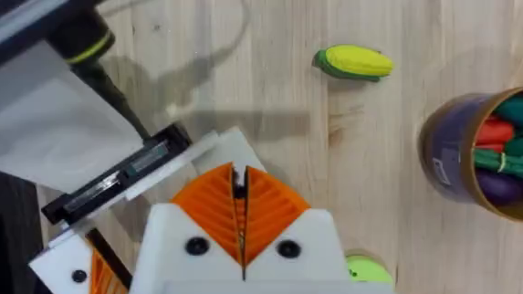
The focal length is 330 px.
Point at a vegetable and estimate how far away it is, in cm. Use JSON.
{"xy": [354, 62], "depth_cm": 37.6}
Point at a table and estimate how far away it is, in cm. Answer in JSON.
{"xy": [305, 119], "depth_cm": 41.1}
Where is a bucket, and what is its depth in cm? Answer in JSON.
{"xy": [450, 156], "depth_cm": 35.6}
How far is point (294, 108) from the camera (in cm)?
40.9
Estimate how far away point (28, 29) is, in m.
0.09
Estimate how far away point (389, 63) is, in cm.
38.4
